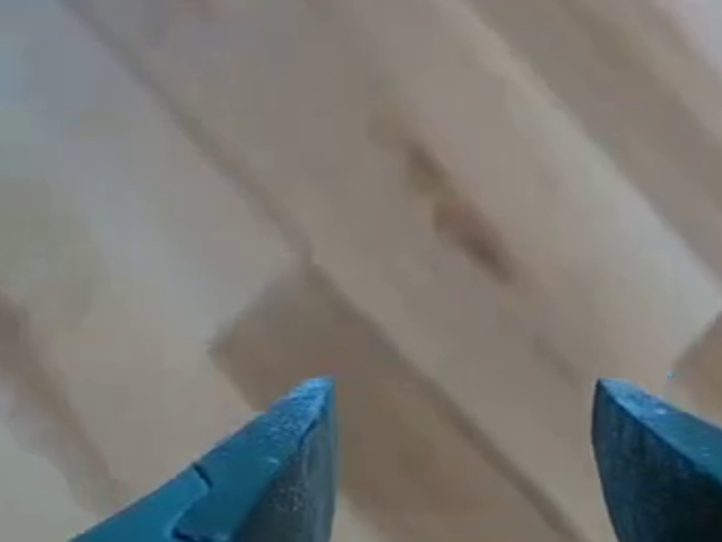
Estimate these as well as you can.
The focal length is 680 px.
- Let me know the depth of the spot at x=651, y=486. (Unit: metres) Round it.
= 0.08
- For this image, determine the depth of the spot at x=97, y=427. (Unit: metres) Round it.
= 0.19
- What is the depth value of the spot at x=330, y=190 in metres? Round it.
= 0.21
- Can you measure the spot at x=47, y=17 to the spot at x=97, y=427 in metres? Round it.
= 0.12
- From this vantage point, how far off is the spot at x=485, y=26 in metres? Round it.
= 0.22
